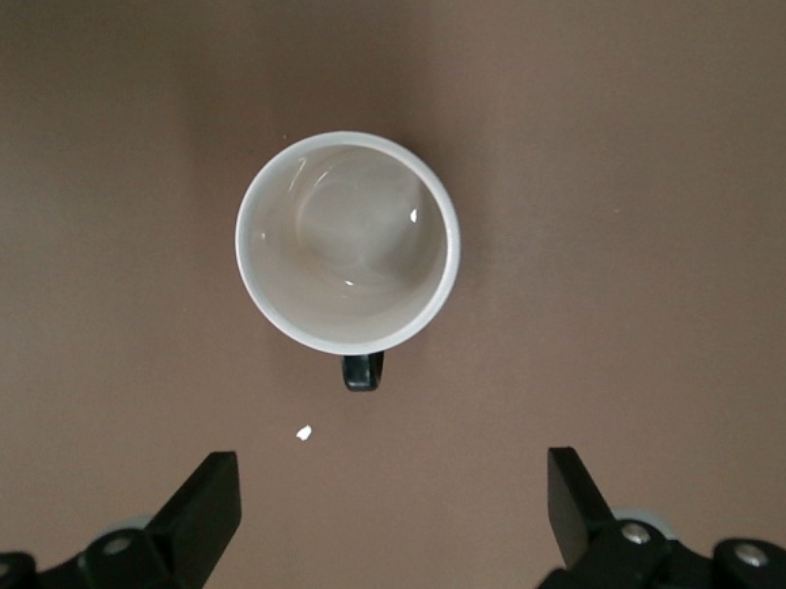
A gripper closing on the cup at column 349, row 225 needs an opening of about 9.7 cm.
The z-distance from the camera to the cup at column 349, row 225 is 30.7 cm.
